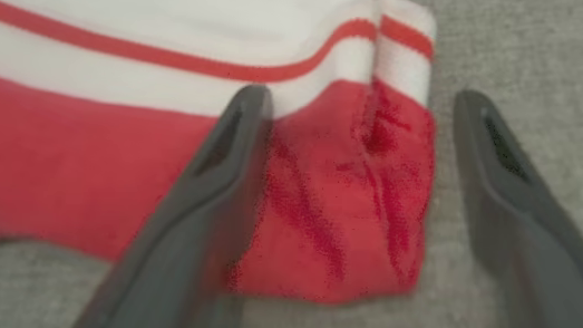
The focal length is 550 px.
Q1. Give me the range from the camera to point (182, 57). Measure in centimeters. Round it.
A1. Close to 10 centimeters.

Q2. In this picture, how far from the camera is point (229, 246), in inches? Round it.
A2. I'd say 3 inches.

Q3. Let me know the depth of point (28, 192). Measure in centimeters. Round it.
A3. About 10 centimeters from the camera.

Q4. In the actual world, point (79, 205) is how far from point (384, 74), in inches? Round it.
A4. Just about 2 inches.

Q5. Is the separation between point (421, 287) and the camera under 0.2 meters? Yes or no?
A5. Yes.

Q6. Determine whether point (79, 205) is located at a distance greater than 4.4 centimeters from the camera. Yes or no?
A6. Yes.

